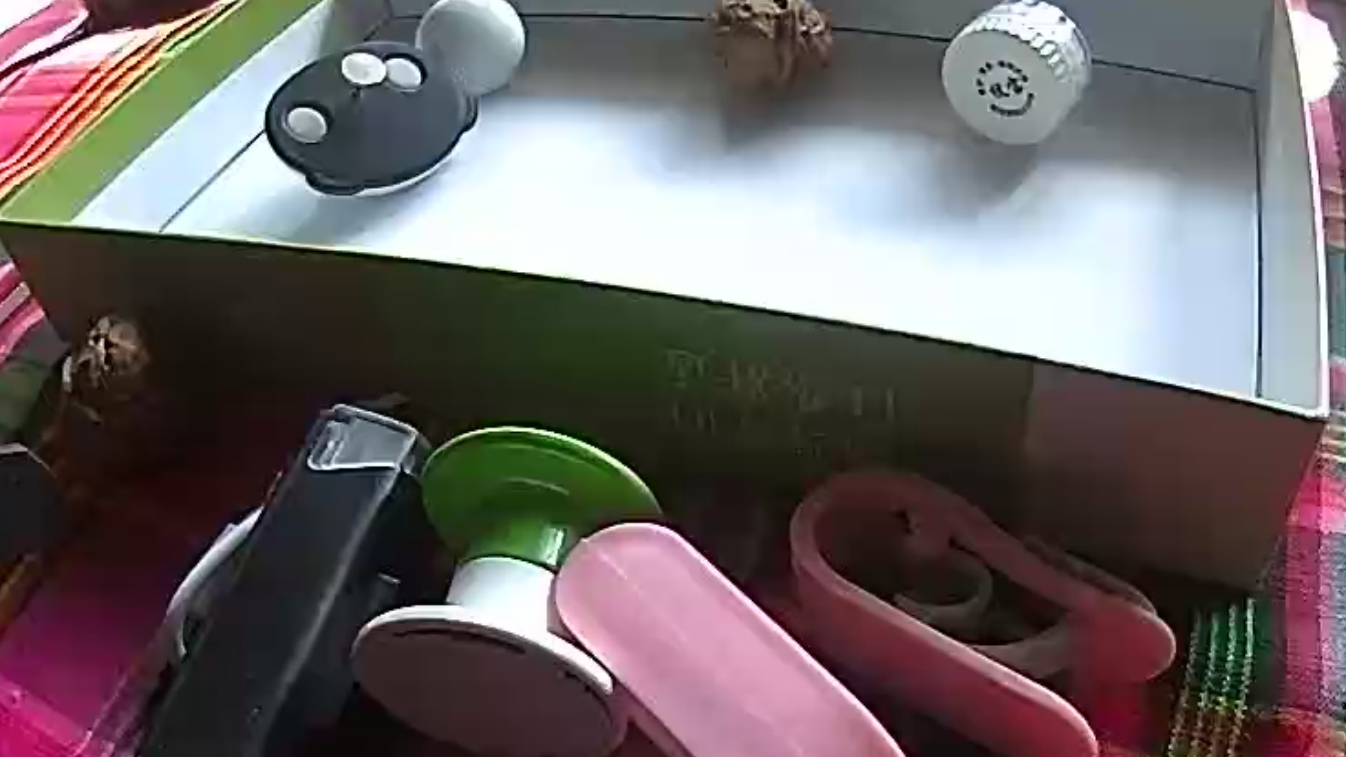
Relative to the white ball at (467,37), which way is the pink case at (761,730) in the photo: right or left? right
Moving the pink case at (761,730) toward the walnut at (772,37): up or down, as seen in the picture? up
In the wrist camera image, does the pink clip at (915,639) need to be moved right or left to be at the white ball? left
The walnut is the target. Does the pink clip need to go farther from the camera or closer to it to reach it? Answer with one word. farther
